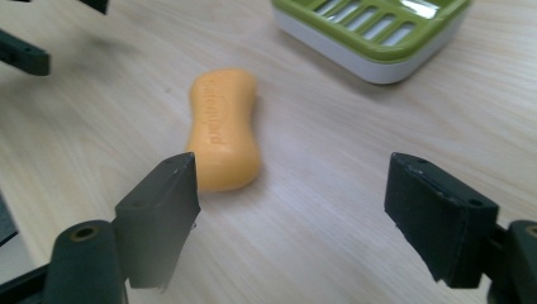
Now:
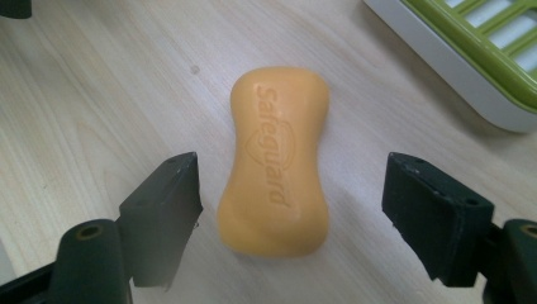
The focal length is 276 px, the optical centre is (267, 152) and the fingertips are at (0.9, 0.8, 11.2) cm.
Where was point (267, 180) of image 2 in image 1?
[209, 131]
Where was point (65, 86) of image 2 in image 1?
[73, 117]
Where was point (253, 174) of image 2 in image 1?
[200, 130]
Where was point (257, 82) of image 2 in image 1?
[203, 79]
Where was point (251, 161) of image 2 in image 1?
[199, 123]
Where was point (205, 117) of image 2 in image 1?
[175, 117]
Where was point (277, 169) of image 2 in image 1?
[216, 124]
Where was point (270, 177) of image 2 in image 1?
[211, 129]
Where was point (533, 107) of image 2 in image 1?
[386, 59]
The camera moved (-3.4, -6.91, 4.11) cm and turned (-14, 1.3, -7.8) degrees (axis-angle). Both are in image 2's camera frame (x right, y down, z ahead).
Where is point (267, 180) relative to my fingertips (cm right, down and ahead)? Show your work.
Match in image 1: (209, 131)
Lens distortion: small
Without the rotation = (209, 131) rotated by (14, -1.3, 7.8) degrees = (207, 52)
Parallax in y = 52 - 180 = -128 px
Pixels from centre = 52 - 152 = -100 px
Depth = (focal length * move down - pixels from centre * move ahead) / parallax = (276 * (-6.91) - (-100) * 4.11) / (-128) = (-1907.16 - (-411)) / (-128) = -1496.16 / (-128) = 11.7 cm
Right of the camera = (x - centre x) * depth / focal length = (267 - 267) * 11.7 / 276 = 0.0 cm
Down from the camera = (y - centre y) * depth / focal length = (180 - 152) * 11.7 / 276 = 1.2 cm
From the fingertips = (right, down, depth) - fingertips = (0.0, 1.2, 11.7) - (0.9, 0.8, 11.2) = (-0.9, 0.4, 0.5) cm
Between the fingers? yes
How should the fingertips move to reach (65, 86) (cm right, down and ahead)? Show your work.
Match in image 1: (73, 117)
Lens distortion: small
Without the rotation = (73, 117) rotated by (14, -1.3, 7.8) degrees = (60, 14)
Parallax in y = 14 - 86 = -72 px
Pixels from centre = 14 - 152 = -138 px
Depth = (focal length * move down - pixels from centre * move ahead) / parallax = (276 * (-6.91) - (-138) * 4.11) / (-72) = (-1907.16 - (-567.18)) / (-72) = -1339.98 / (-72) = 18.6 cm
Right of the camera: about -13.8 cm
Down from the camera: about -4.5 cm
From the fingertips = (right, down, depth) - fingertips = (-13.8, -4.5, 18.6) - (0.9, 0.8, 11.2) = (-14.7, -5.3, 7.4) cm
Between the fingers? no
